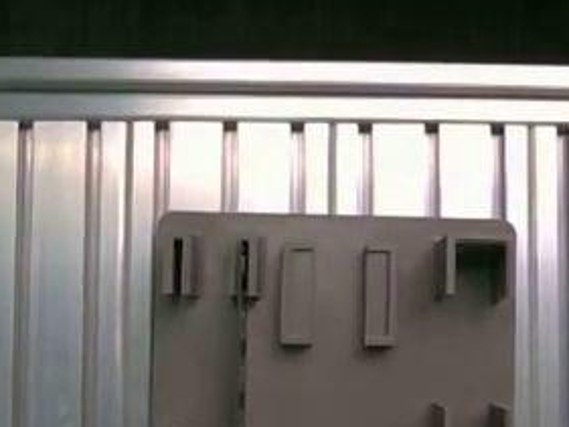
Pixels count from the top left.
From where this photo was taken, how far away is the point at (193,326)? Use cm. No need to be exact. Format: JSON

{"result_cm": 46}

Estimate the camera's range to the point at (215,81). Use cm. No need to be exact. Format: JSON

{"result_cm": 49}

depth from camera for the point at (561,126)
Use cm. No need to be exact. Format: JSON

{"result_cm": 48}

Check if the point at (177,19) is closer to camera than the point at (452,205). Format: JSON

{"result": false}

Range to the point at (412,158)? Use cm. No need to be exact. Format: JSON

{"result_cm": 48}

